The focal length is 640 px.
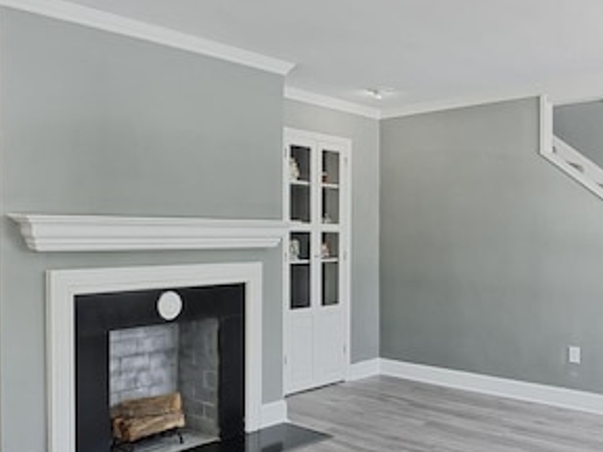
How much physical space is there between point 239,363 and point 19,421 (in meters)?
1.51

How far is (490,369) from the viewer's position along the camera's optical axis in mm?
5489

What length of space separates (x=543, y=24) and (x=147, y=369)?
3.25 m

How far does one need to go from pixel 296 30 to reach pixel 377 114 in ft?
7.98

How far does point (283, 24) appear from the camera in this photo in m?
3.72

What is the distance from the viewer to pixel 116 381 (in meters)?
3.95

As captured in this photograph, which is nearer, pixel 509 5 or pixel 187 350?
pixel 509 5

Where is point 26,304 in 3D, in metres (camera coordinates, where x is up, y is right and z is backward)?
(-0.40, -1.41, -3.15)

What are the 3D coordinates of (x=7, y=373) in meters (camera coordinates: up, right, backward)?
(-0.74, -1.48, -3.08)

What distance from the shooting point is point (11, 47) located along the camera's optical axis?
3.15 metres

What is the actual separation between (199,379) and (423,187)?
111 inches

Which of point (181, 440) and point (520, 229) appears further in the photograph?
point (520, 229)

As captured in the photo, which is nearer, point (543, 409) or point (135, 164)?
point (135, 164)

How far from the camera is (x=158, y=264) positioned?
374 centimetres

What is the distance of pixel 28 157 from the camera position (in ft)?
10.5

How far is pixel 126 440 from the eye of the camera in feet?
12.2

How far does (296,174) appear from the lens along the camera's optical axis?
5.45 m

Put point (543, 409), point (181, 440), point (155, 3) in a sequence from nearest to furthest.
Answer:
point (155, 3)
point (181, 440)
point (543, 409)

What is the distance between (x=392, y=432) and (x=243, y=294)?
139 cm

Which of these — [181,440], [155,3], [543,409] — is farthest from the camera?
[543,409]

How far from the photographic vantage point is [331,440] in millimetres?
4149

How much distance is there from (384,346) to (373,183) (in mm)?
1574

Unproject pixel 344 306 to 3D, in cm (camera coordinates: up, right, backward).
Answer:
(-73, 37, -575)
